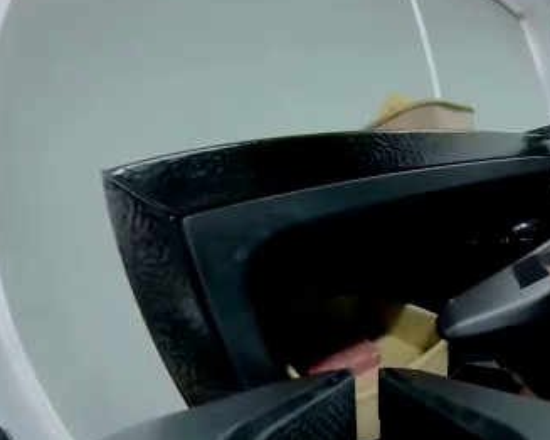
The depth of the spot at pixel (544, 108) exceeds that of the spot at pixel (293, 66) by fifty centimetres.
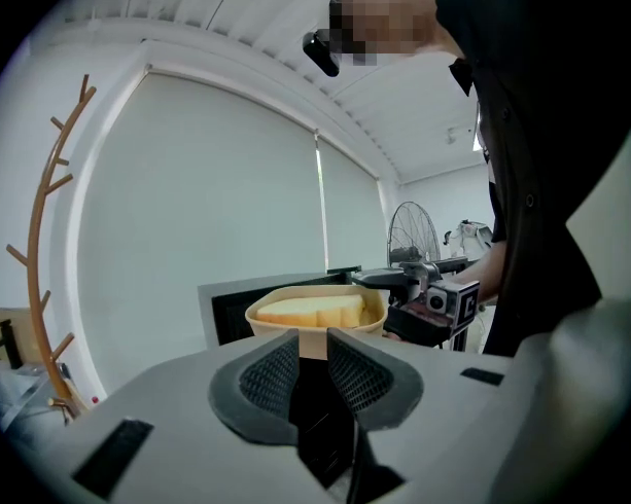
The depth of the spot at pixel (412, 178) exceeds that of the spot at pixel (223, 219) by two hundred nine centimetres.
